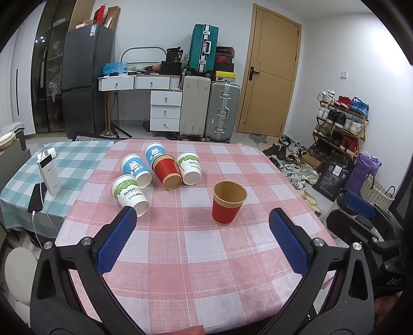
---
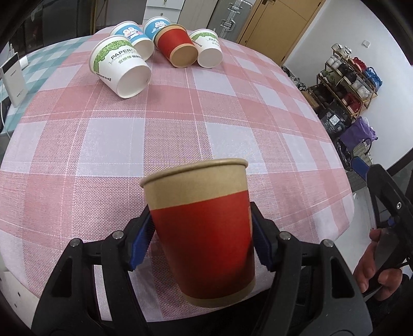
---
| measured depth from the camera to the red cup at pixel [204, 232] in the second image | 3 in. |
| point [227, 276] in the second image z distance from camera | 3 in. |
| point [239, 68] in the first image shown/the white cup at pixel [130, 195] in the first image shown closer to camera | The white cup at pixel [130, 195] in the first image shown. |
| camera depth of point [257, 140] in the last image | 10 in. |
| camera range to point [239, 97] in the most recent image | 13 in. |
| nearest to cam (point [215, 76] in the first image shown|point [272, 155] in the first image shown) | Point [215, 76] in the first image shown. |
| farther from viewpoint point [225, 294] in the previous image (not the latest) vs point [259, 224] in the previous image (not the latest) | Point [259, 224] in the previous image (not the latest). |
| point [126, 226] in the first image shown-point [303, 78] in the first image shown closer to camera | Point [126, 226] in the first image shown. |
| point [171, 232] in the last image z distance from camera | 3 in. |
